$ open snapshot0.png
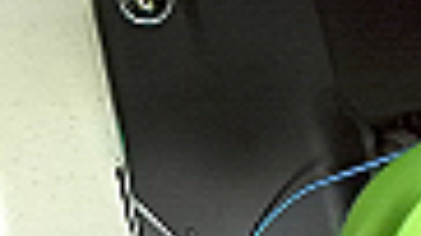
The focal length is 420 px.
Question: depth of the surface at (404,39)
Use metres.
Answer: About 0.474m

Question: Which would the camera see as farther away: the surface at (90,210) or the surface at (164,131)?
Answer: The surface at (90,210)

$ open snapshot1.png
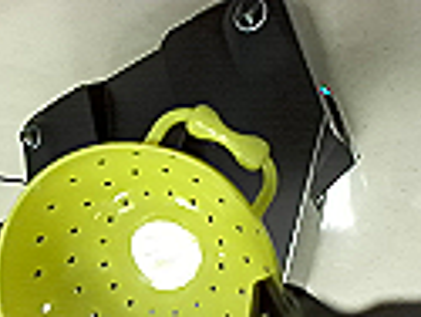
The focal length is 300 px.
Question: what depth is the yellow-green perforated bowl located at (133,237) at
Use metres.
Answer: About 0.165m

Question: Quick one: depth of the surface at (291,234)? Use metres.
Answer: About 0.417m

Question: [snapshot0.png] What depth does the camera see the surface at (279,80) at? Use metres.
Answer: About 0.415m

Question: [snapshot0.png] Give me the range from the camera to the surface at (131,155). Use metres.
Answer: About 0.403m

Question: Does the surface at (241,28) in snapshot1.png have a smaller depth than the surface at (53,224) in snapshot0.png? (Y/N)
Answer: Y

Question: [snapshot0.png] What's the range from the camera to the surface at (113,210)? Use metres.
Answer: About 0.718m

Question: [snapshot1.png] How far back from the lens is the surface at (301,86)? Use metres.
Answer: About 0.427m

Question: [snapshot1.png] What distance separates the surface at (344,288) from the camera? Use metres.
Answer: About 0.676m

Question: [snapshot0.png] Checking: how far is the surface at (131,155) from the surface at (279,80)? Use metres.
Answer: About 0.159m

